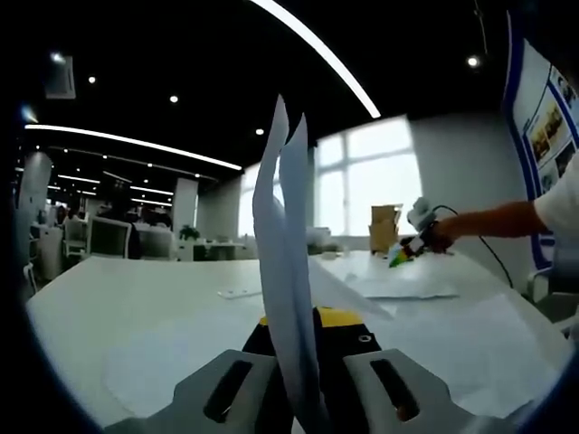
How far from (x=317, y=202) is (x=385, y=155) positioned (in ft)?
4.51

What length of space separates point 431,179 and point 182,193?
6006 millimetres

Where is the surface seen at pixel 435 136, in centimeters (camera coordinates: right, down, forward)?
(180.2, -113.6, 204.2)

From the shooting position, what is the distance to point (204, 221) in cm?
628.8

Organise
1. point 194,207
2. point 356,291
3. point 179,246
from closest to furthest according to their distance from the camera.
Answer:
point 356,291
point 179,246
point 194,207

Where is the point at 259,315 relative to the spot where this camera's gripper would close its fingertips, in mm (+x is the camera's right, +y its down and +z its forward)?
(-78, 113, 160)

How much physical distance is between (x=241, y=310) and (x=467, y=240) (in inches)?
97.54

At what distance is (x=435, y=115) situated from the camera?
2.03 metres

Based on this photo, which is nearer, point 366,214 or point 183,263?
point 183,263

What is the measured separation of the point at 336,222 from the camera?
293.7cm

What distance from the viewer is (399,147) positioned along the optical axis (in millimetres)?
2402

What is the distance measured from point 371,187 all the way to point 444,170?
3.657ft

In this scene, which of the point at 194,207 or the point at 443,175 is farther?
the point at 194,207

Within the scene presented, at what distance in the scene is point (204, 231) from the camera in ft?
20.21

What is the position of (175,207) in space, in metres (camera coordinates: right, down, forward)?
(-3.840, -0.309, 4.585)

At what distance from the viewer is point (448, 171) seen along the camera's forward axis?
6.320ft

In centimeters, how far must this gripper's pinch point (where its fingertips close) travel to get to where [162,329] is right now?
21.5

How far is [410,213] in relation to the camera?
1.539 ft

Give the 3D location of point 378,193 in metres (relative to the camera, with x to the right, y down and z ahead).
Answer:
(1.018, -0.343, 2.560)

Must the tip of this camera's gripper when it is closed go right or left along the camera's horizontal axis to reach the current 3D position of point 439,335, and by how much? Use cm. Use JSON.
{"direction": "right", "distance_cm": 17.4}

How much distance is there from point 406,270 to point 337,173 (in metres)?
2.55

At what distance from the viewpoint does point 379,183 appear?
100.99 inches

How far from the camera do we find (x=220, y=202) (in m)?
5.54

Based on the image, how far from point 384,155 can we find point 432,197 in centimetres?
94.9

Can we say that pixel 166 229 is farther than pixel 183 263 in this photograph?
Yes

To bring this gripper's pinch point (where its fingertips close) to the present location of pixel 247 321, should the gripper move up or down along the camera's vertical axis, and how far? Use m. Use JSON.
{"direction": "down", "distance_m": 0.108}

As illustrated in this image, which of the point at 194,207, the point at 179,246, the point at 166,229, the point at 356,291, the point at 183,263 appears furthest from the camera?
the point at 194,207
